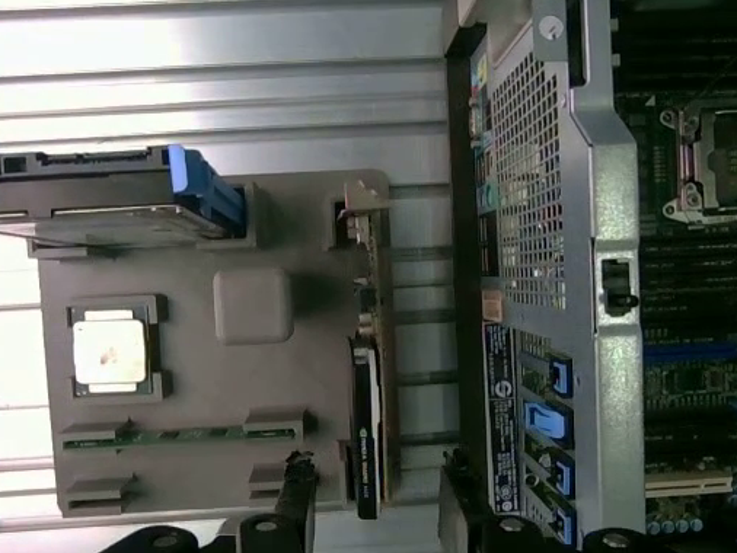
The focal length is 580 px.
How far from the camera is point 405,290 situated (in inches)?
14.47

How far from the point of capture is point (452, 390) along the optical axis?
367 mm

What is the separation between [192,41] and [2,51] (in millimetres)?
119

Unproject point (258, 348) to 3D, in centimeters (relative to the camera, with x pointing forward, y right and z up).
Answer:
(35.5, -6.9, -4.5)

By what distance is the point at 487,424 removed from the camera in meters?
0.351

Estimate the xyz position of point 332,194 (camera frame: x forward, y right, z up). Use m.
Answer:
(0.357, -0.022, 0.051)

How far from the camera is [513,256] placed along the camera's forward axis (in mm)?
289

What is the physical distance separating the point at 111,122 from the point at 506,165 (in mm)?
242

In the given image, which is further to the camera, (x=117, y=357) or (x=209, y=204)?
(x=117, y=357)

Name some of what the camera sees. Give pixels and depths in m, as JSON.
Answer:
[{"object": "gpu", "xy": [369, 386], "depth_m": 0.282}]

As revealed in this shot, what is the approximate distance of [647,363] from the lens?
0.353m

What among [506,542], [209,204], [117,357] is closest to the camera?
[506,542]

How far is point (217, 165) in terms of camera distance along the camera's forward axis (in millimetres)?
360

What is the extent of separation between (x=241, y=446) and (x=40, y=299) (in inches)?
6.18

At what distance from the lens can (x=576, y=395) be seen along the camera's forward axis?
217mm

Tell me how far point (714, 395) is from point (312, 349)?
0.253 m

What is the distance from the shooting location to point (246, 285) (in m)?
0.217
